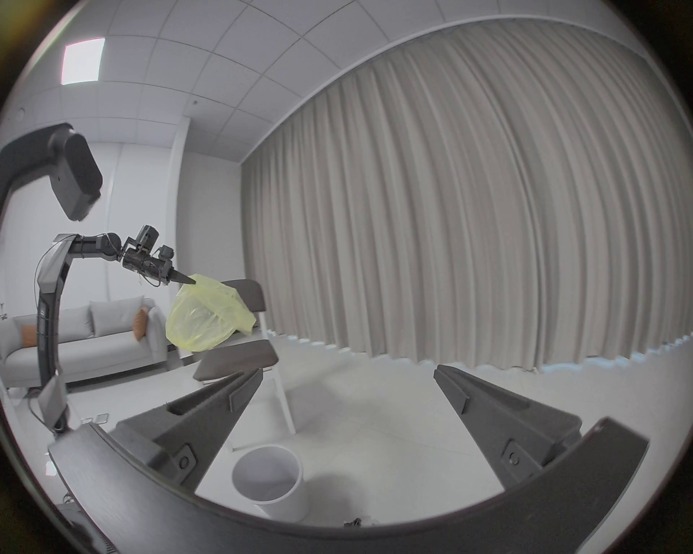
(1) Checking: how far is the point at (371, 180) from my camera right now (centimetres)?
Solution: roughly 139.2 cm
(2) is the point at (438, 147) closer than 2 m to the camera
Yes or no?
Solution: yes
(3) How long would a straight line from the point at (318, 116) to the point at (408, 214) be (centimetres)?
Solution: roughly 161.3 cm
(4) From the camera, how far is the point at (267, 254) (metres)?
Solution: roughly 2.412 m
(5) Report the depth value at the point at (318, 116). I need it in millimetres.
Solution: roughly 1700 mm
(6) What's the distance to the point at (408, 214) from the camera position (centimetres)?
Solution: roughly 125.2 cm
